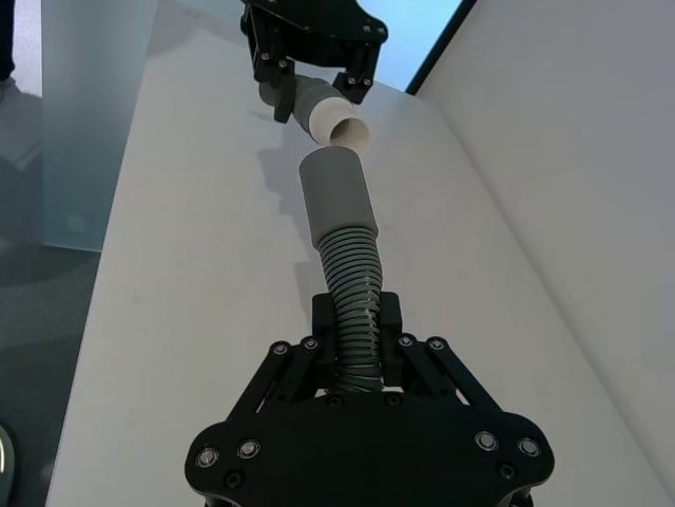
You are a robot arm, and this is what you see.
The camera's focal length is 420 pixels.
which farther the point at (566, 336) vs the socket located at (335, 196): the point at (566, 336)
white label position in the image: not in the image
